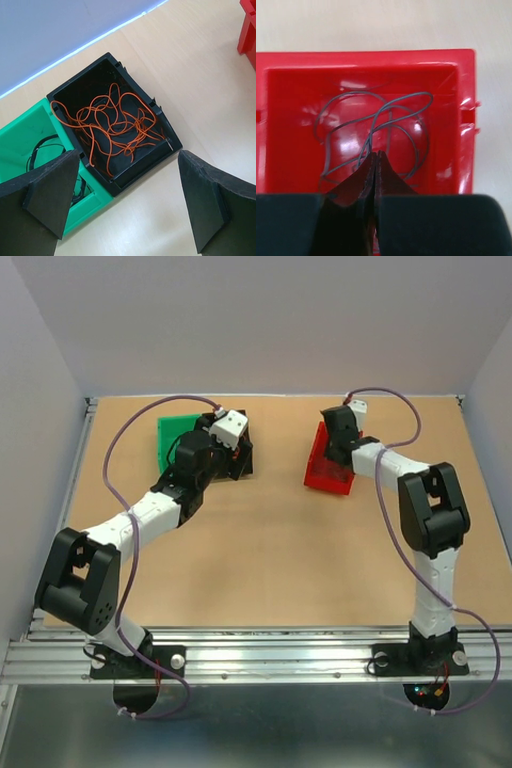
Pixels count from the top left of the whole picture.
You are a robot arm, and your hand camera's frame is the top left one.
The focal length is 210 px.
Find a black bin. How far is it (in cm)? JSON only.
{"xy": [71, 96], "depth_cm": 33.3}
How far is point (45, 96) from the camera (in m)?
0.425
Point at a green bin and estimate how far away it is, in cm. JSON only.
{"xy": [7, 149], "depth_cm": 33.9}
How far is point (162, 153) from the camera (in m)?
0.289
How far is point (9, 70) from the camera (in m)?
0.423
